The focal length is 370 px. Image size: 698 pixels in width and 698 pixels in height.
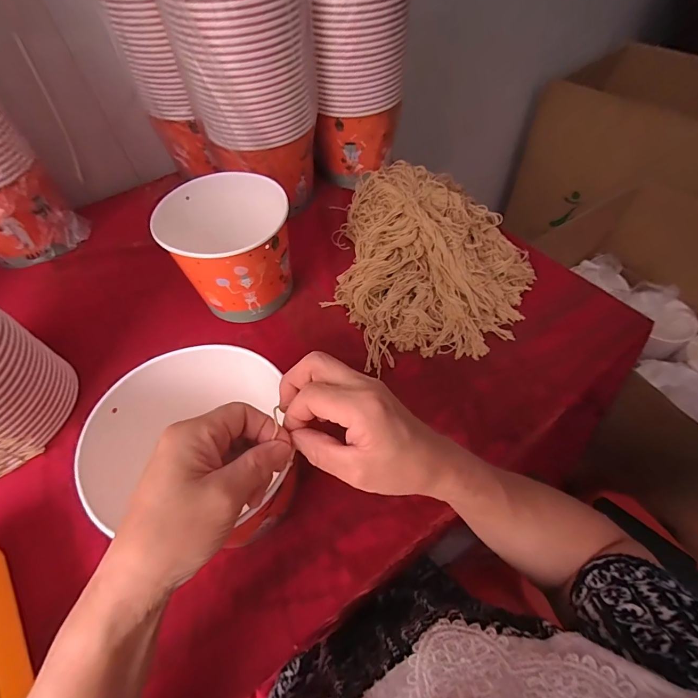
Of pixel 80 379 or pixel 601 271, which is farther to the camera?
pixel 601 271

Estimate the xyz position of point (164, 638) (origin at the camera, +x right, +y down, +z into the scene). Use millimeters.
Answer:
(-156, 245, 312)

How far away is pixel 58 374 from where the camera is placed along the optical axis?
46.3 cm

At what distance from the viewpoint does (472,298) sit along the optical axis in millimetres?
491

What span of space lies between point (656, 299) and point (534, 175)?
794 millimetres

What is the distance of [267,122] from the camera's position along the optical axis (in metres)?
0.51

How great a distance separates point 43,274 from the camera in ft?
1.94

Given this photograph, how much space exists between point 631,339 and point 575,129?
3.404 ft

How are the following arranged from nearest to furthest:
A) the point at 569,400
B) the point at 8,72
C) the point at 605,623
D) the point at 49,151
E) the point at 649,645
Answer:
1. the point at 649,645
2. the point at 605,623
3. the point at 569,400
4. the point at 8,72
5. the point at 49,151

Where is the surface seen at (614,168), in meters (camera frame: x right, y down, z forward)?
(0.796, -0.543, 1.116)

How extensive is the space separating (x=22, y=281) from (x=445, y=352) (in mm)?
659

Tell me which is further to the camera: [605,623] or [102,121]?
[102,121]

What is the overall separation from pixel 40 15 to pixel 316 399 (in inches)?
29.48

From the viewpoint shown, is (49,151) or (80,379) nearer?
(80,379)

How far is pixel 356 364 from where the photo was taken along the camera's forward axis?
0.47 meters

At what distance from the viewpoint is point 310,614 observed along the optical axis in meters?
0.32

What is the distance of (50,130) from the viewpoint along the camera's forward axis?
611mm

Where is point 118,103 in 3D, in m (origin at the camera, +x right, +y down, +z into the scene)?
(-0.415, -0.443, 0.668)

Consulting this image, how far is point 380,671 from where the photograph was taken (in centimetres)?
26.2

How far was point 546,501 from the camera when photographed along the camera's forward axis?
0.31m

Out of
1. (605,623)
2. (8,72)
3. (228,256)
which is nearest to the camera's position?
(605,623)

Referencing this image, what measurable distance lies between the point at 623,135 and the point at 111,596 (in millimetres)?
1421

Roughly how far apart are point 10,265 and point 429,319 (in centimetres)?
67.3
